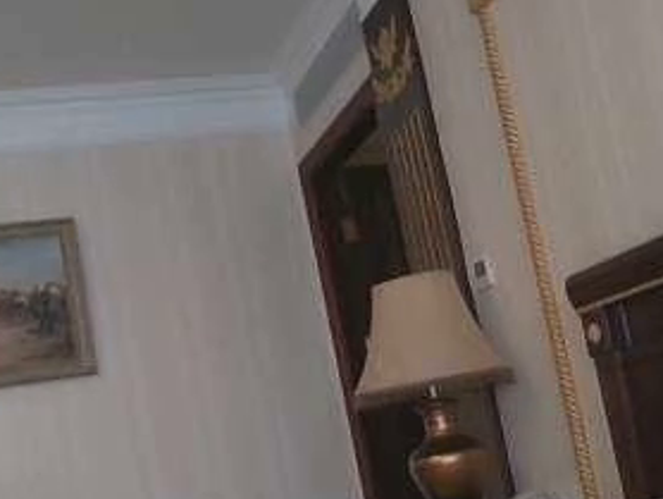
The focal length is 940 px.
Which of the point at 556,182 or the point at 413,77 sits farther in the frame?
the point at 413,77

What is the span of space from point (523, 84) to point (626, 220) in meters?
0.505

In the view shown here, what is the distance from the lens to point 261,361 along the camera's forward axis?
370.5cm

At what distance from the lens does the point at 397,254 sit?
148.17 inches

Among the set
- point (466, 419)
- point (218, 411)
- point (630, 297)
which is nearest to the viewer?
point (630, 297)

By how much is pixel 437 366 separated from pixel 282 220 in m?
1.682

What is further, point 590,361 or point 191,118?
point 191,118

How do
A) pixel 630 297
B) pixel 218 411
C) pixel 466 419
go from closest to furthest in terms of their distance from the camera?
pixel 630 297
pixel 466 419
pixel 218 411

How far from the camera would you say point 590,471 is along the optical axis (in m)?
2.238

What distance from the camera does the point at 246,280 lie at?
3.784 meters

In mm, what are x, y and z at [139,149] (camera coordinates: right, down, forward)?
(-769, -393, 3798)

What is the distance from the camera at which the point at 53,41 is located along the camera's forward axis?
3371 mm

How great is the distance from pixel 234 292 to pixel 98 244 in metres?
0.563

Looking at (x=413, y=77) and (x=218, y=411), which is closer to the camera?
(x=413, y=77)

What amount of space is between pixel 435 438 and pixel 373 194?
1.586 meters

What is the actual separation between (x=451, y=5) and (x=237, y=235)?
145.9 cm

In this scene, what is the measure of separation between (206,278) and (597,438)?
1.925 meters

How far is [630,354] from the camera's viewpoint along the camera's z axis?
2.018 m

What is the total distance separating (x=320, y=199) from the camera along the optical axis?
3.851 meters

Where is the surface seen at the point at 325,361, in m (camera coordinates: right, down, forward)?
(-0.026, 0.460, 3.787)

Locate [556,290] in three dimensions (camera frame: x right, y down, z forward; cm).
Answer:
(55.3, 10.4, 232.9)

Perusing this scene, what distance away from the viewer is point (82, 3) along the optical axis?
10.424 feet

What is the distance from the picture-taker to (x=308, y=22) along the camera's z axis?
3.582 m
